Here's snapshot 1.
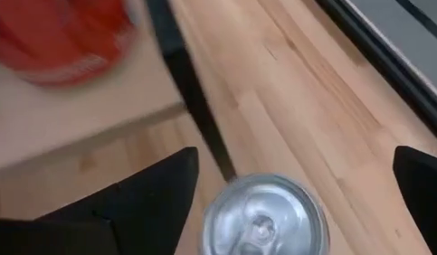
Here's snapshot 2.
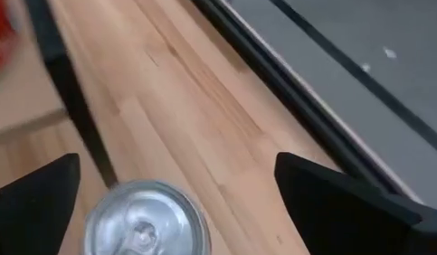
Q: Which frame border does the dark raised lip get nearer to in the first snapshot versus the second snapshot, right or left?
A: right
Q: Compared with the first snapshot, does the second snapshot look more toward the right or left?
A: right
